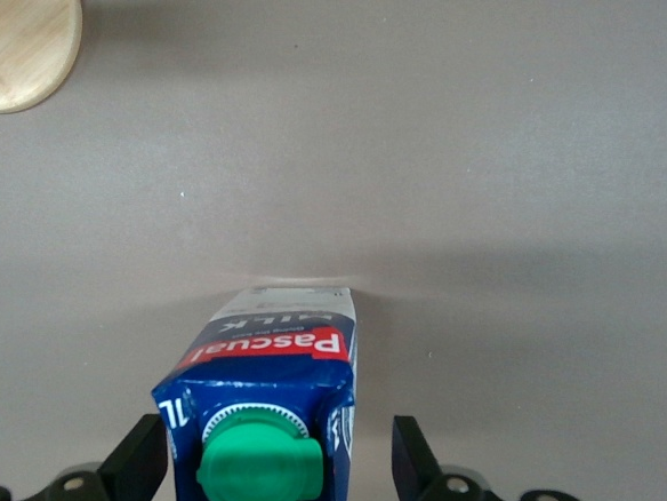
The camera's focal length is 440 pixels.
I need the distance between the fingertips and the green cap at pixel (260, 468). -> approx 4.2 centimetres
